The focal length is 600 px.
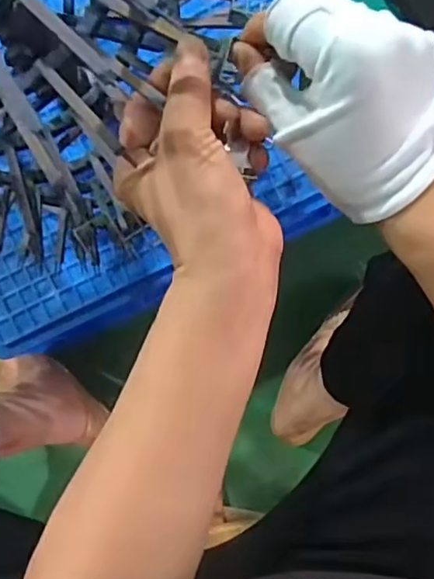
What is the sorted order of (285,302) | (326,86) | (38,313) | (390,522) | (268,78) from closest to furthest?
(326,86) < (268,78) < (390,522) < (38,313) < (285,302)

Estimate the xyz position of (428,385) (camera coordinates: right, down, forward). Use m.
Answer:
(0.149, 0.068, 0.406)

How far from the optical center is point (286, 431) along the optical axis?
729 millimetres

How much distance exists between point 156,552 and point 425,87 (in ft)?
0.910

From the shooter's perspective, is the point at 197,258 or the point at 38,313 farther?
the point at 38,313

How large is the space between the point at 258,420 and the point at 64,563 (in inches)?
21.86

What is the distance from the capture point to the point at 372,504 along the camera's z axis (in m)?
0.411

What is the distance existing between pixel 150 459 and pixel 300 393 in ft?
1.328

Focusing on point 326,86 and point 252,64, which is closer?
point 326,86

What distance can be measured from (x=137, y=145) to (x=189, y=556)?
22.1 cm

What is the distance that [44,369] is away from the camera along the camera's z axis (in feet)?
2.529

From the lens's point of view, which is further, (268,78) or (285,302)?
(285,302)

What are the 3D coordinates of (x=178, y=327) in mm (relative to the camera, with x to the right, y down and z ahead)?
(-18, 19, 300)

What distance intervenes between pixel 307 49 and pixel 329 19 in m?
0.017

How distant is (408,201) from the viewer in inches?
12.27

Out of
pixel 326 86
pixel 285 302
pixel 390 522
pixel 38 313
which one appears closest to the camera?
pixel 326 86

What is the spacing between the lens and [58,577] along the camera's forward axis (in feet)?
0.974

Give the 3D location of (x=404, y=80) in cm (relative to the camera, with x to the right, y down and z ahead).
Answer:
(9.0, -9.9, 28.1)

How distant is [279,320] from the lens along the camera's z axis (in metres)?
0.820

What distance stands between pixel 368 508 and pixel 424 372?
105 mm

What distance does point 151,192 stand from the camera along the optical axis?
306 mm

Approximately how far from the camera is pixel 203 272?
0.295 metres

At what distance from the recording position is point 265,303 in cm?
31.3
